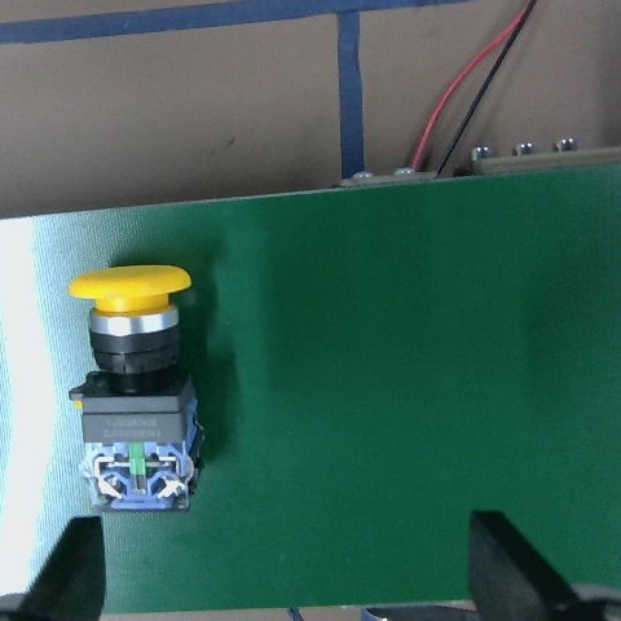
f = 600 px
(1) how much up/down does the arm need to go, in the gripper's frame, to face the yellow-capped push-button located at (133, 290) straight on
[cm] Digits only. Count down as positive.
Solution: -6.0
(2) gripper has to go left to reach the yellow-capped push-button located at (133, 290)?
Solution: yep
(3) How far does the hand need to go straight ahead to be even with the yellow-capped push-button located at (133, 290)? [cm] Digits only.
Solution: 3.5
